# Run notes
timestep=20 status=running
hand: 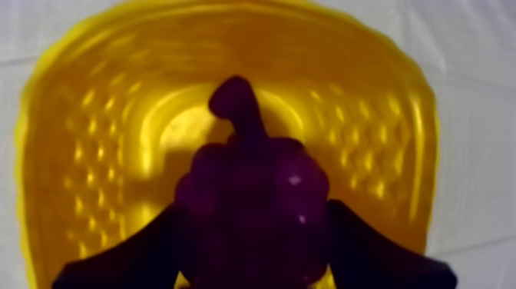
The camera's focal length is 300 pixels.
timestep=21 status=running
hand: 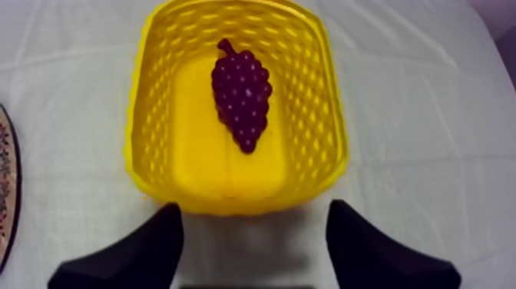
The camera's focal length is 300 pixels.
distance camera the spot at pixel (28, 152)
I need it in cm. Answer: 28.4
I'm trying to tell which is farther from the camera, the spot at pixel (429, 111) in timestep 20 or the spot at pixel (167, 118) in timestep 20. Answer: spot at pixel (429, 111) in timestep 20
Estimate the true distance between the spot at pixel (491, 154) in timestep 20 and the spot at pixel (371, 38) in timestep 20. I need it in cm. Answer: 17.0
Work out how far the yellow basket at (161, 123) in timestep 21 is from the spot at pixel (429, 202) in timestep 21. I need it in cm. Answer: 34.4
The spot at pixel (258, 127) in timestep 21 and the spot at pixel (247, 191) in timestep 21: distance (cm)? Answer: 7.0
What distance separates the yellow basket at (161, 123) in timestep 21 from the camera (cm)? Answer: 29.2
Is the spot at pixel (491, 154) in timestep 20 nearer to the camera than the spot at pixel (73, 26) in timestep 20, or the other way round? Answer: spot at pixel (73, 26) in timestep 20
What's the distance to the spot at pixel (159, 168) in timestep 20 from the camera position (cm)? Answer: 19.1
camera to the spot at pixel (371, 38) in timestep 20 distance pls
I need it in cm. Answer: 21.0
